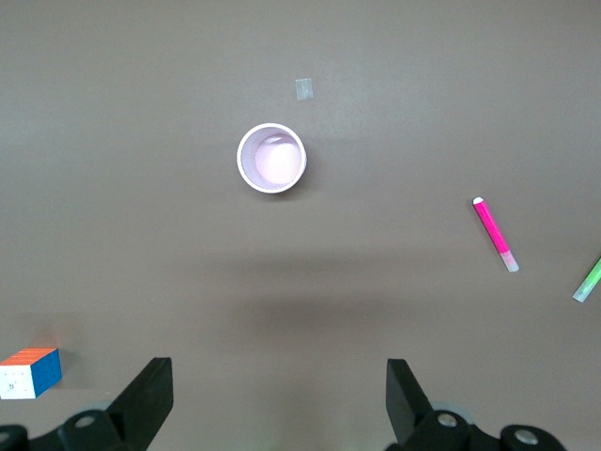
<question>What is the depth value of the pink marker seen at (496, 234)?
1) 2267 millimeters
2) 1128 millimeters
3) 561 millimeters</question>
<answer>3</answer>
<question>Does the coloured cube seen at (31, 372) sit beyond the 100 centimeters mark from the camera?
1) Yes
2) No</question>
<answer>2</answer>
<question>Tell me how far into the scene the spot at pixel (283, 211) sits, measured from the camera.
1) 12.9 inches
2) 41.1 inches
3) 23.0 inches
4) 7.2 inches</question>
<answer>3</answer>
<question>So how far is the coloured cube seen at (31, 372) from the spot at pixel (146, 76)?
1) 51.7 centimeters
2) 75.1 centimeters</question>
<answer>1</answer>
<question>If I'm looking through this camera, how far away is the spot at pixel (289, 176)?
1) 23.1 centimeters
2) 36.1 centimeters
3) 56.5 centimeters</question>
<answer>3</answer>
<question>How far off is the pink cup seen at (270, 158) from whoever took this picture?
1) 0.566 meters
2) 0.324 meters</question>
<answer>1</answer>
